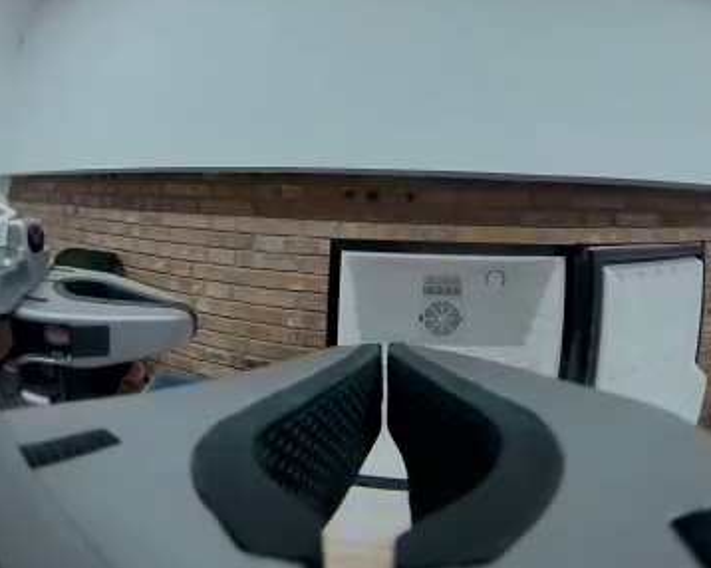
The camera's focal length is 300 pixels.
1. Compare the depth of the fridge at pixel 457,300 and pixel 120,257. Which is farther? Tell me briefly.
Pixel 120,257, I'd say.
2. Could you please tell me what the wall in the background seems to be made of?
The wall seems to be made of brick.
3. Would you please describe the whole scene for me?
The view looks out past a pair of grey gripper fingers with dark textured pads, towards a brick surface and an open appliance with a white interior and black edges. Another grey gripper-like device is visible on the left. A broad, plain pale surface fills the top of the view.
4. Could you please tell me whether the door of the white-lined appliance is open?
Yes, its door is standing open.
